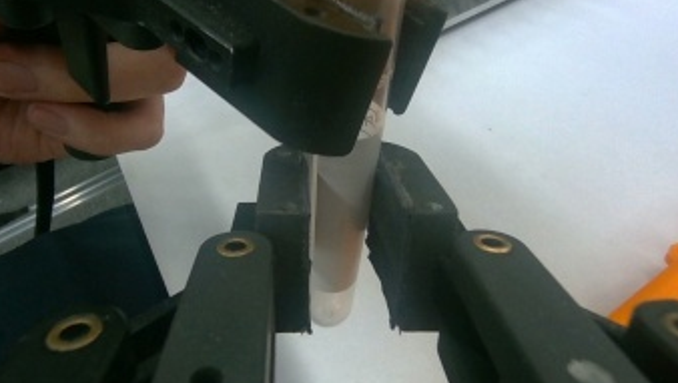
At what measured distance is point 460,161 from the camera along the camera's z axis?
0.858 ft

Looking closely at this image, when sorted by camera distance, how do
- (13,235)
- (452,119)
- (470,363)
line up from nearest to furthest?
(470,363)
(452,119)
(13,235)

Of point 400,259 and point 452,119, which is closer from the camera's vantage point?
point 400,259

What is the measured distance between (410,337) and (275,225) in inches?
5.53

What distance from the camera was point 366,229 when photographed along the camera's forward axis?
0.099 metres

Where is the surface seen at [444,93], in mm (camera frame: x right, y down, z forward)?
(71, -67, 303)

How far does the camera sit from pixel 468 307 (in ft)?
0.222

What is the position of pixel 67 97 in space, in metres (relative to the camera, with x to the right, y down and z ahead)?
(-0.087, -0.030, 0.132)

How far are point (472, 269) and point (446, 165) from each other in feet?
0.652

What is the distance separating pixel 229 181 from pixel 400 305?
0.210 m

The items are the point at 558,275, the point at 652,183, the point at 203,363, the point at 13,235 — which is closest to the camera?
the point at 203,363

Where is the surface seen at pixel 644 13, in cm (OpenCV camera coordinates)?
(22.4, -13.2, 33.4)

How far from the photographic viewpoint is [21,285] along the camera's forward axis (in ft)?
0.903

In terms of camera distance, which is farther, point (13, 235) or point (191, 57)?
point (13, 235)

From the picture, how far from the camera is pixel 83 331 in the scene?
2.29 inches

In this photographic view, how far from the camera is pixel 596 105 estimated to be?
0.914ft

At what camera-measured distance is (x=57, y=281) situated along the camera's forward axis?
28.0 cm

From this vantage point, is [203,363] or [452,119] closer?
[203,363]

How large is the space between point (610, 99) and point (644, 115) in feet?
0.069

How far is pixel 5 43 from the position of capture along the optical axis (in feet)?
0.407

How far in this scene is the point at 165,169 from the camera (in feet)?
0.952

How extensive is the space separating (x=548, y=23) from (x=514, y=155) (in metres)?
0.148

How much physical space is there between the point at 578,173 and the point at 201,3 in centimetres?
23.0
